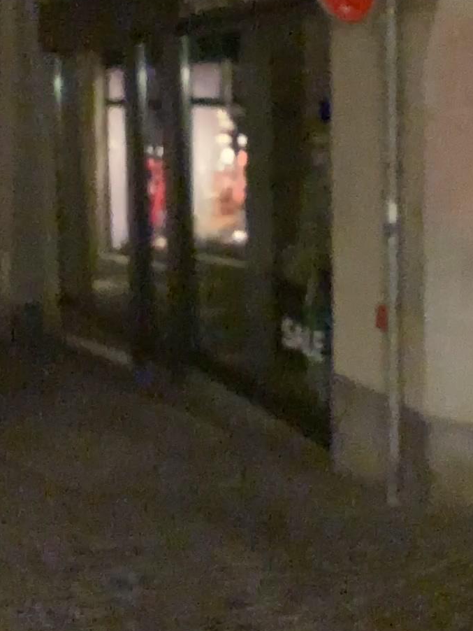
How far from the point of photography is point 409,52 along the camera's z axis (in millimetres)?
4771

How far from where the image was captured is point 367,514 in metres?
4.94

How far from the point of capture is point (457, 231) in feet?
15.7

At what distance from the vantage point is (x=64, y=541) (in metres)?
4.82

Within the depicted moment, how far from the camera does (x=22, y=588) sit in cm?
428

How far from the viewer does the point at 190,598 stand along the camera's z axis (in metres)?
4.10

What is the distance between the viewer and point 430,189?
4.84 meters

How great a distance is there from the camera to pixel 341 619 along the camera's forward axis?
3.90 m

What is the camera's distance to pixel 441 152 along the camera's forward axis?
478cm
